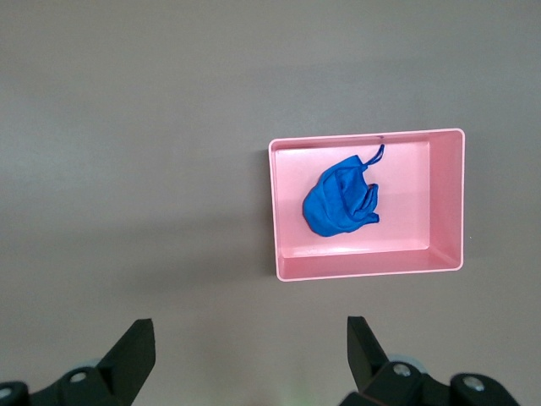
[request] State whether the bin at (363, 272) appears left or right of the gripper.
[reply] right
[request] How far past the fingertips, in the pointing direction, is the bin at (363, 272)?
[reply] 15.7 in
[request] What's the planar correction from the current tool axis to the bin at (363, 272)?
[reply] right 6.8 in / down 4.2 in
